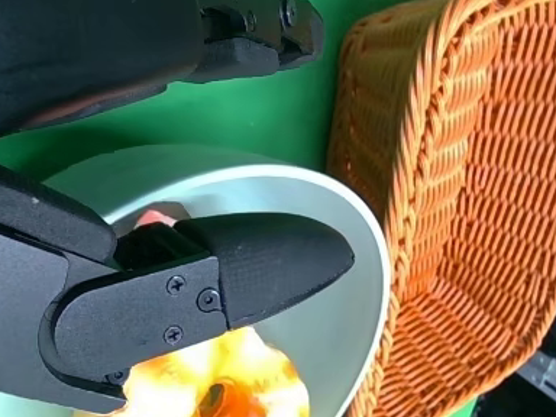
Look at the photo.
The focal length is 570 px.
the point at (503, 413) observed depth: 1500 millimetres
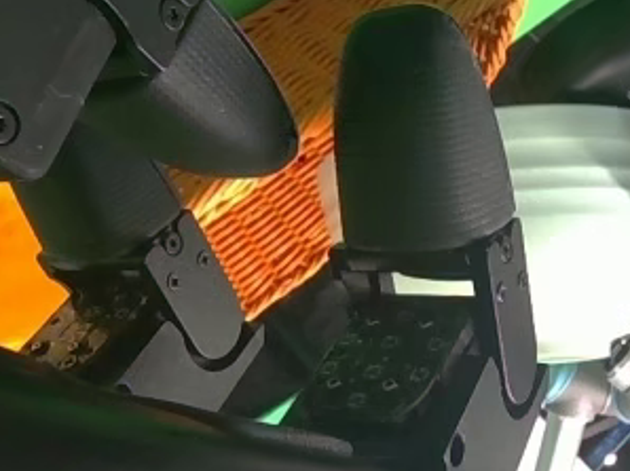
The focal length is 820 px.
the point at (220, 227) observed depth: 495 millimetres
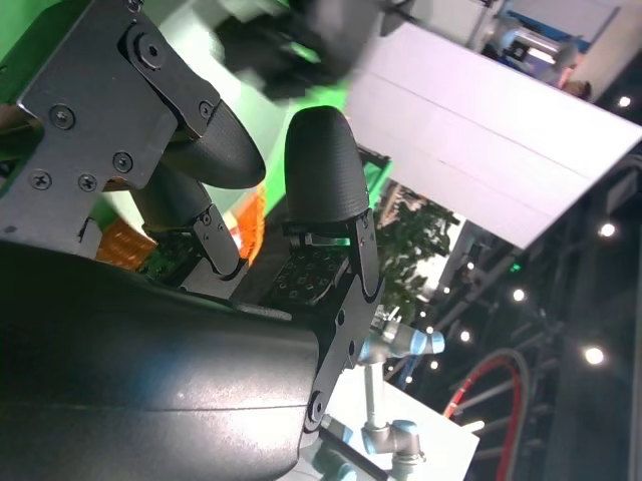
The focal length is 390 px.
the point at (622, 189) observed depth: 4176 millimetres
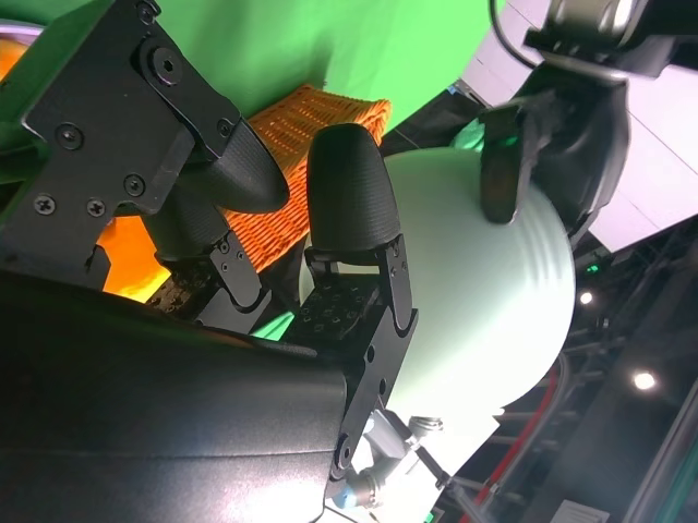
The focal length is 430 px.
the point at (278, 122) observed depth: 403 millimetres
